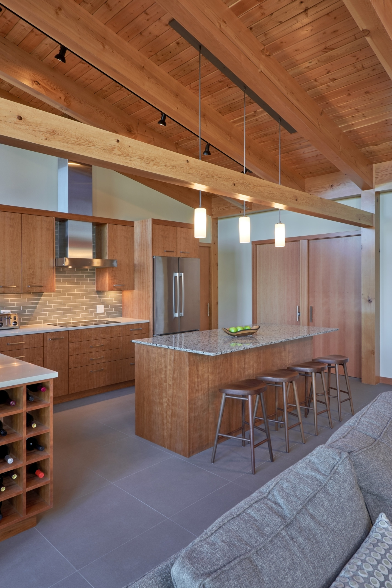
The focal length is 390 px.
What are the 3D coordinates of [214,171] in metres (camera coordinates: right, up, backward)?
(0.15, 1.03, -3.25)

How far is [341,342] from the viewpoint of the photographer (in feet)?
20.1

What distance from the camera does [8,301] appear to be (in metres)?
4.78

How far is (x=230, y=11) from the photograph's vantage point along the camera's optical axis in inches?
114

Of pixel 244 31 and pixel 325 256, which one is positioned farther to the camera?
pixel 325 256

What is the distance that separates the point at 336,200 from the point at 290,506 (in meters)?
5.88

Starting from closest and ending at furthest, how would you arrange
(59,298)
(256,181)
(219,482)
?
1. (219,482)
2. (256,181)
3. (59,298)

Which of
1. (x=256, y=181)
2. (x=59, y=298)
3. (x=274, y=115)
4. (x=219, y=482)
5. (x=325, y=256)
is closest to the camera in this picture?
(x=219, y=482)

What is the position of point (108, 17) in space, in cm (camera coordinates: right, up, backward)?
(-74, 235, -328)

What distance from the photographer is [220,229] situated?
7.82 m

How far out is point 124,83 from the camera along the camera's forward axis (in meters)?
3.63

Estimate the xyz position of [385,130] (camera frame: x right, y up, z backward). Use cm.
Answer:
(228, 197, -465)

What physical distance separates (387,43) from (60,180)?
4.01 meters

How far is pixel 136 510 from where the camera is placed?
2.50m

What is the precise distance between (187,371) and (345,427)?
164 centimetres

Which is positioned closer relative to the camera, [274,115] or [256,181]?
[256,181]

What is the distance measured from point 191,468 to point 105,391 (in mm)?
2486

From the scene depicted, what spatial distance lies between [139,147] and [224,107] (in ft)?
7.26

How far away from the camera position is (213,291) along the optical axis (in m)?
7.71

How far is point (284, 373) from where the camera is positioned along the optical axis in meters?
3.63

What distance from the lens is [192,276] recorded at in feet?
19.8

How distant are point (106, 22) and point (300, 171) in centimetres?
366

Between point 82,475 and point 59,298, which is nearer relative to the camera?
point 82,475
